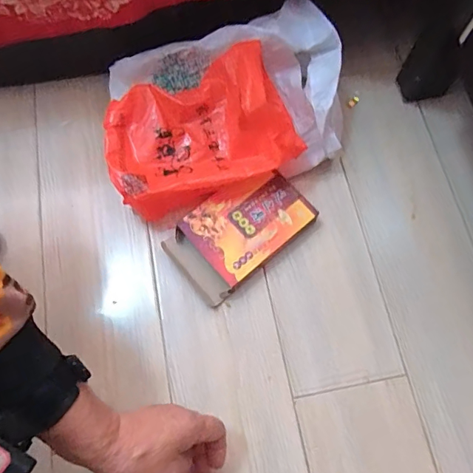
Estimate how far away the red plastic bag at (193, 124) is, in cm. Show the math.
Opposite edges: (108, 171), (279, 94)
Actual span: about 22.1 cm
Apparent span = sqrt((279 - 108)^2 + (171 - 94)^2) = 188 px
Focal length: about 430 px
Distance = focal length * actual span / apparent span = 430 * 22.1 / 188 = 50.5 cm
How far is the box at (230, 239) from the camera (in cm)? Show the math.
Opposite edges: (186, 276), (290, 183)
Actual span: about 16.7 cm
Apparent span = sqrt((290 - 186)^2 + (276 - 183)^2) = 140 px
Distance = focal length * actual span / apparent span = 430 * 16.7 / 140 = 51.3 cm
